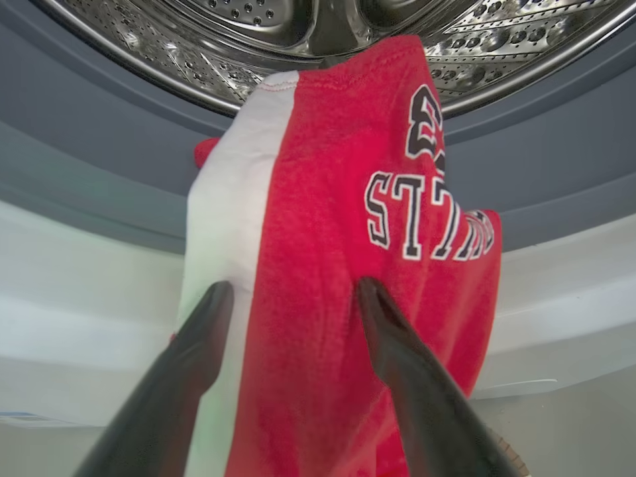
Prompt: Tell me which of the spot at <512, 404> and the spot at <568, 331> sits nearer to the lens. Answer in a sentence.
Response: That would be the spot at <568, 331>.

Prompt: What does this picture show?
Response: A gripper is holding a red and white garment with lettering on it in front of the open door of a washing machine or dryer.

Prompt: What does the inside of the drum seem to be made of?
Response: It seems to be made of shiny, perforated metal.

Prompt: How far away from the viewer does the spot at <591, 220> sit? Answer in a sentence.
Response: The depth is 0.110 metres.

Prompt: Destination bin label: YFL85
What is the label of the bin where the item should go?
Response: YFL85

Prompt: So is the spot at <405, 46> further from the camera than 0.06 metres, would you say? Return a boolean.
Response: true

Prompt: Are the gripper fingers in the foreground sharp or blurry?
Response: Somewhat blurry

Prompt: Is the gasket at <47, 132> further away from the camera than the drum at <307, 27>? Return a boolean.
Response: false

